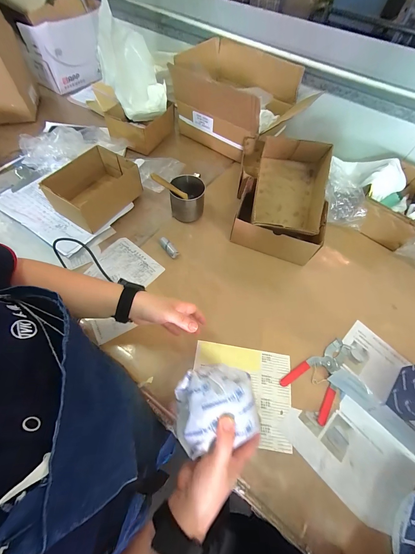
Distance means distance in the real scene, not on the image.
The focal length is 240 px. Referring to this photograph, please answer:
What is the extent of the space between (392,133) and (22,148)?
3.373 feet

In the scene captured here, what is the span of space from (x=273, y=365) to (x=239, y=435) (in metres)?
0.205

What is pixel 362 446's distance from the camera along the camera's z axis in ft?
1.454

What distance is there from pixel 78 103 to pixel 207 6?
583 mm

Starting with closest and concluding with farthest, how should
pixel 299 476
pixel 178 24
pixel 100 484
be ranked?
1. pixel 100 484
2. pixel 299 476
3. pixel 178 24

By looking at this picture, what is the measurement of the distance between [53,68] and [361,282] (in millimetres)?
1326

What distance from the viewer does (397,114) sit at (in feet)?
2.091

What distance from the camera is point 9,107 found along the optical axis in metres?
0.782

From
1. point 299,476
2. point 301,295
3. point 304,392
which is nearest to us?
point 299,476

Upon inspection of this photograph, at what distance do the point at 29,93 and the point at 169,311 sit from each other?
1098 mm

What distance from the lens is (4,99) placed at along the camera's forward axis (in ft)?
2.514

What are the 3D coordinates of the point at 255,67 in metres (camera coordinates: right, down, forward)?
(0.155, -0.685, 0.754)

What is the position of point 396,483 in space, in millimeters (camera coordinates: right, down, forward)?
(309, 335, 419)

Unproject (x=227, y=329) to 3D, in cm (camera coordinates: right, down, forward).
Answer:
(4.2, 11.1, 52.4)

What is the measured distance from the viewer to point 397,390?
0.473 m

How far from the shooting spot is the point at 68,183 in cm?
58.6

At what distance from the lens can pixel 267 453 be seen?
0.425 m

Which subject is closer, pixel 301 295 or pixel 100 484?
pixel 100 484

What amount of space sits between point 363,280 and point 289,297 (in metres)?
0.189

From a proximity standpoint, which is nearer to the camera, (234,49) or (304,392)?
(304,392)

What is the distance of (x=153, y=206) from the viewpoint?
669 millimetres

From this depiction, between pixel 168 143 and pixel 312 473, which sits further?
pixel 168 143

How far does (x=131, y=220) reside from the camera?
0.642m
